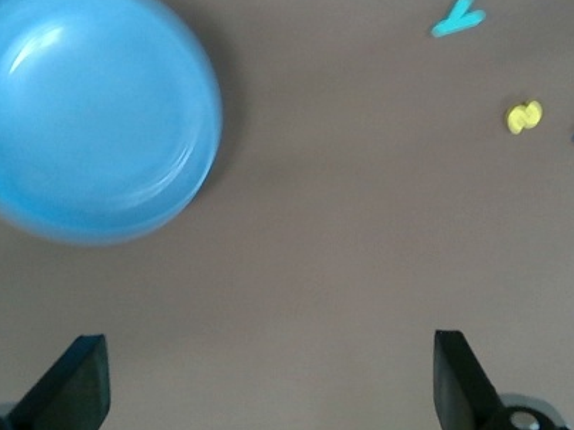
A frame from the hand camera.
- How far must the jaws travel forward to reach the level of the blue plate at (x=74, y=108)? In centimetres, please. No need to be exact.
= 24
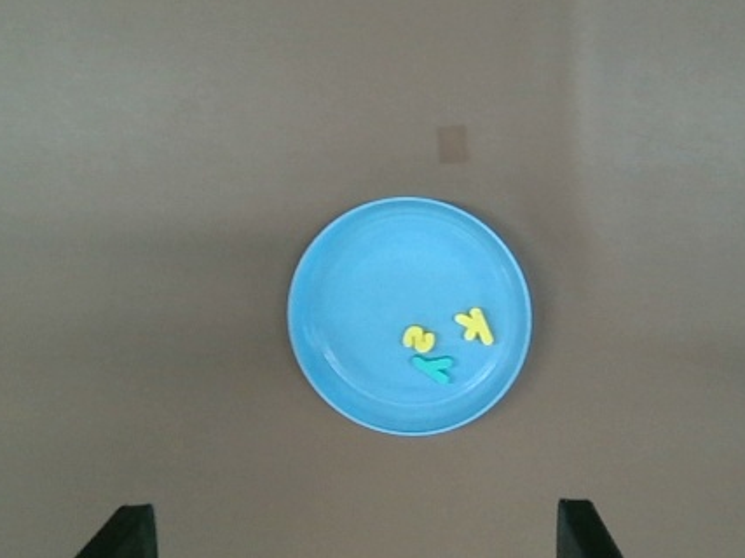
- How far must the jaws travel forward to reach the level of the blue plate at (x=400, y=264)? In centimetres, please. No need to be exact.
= 40
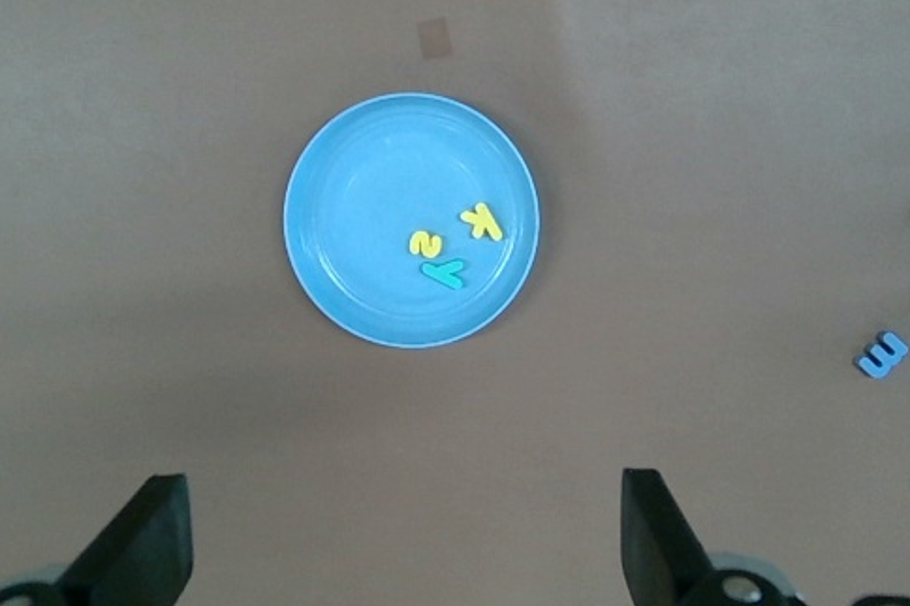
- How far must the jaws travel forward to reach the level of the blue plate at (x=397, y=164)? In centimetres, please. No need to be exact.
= 42
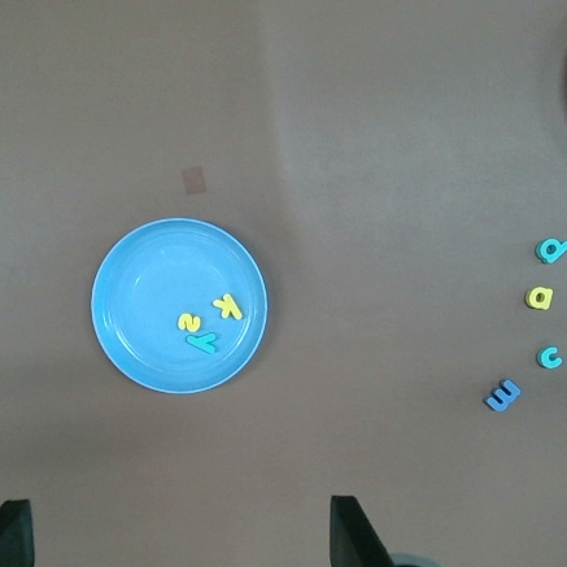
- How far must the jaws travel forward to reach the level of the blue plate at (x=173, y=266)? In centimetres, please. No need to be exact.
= 42
